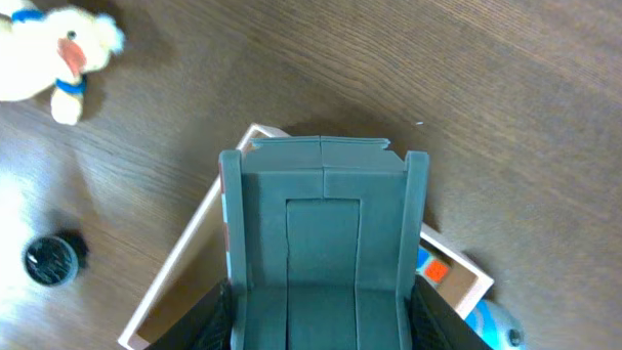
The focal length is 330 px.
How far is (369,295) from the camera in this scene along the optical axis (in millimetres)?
85

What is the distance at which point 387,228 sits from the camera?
8.3 cm

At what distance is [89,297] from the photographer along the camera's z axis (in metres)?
0.344

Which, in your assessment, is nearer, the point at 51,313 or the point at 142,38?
the point at 142,38

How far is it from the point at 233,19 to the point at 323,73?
97mm

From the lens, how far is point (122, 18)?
31.0 centimetres

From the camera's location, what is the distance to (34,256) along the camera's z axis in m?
0.318

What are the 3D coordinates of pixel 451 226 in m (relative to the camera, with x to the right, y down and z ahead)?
(0.133, 0.049, 0.316)

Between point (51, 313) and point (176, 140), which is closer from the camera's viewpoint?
point (176, 140)

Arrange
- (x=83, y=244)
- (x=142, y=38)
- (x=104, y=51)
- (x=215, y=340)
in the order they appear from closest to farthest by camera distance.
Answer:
(x=215, y=340), (x=104, y=51), (x=142, y=38), (x=83, y=244)

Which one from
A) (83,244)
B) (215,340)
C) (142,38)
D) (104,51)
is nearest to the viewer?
(215,340)

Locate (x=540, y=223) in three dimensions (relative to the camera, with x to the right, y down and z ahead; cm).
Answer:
(21.6, 4.6, 31.1)

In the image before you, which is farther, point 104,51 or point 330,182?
point 104,51

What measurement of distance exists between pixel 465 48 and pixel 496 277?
0.714 feet

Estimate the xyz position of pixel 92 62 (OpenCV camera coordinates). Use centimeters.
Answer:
(-19.0, -9.8, 28.6)

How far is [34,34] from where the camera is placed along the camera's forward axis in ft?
0.874

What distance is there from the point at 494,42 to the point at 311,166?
0.292m

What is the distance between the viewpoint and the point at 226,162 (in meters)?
0.077

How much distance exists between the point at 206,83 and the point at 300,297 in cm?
27.3

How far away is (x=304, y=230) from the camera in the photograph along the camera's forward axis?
8.3 centimetres

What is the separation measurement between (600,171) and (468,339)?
33.8 centimetres

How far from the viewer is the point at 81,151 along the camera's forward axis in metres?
0.326

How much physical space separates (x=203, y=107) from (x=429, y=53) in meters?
0.215
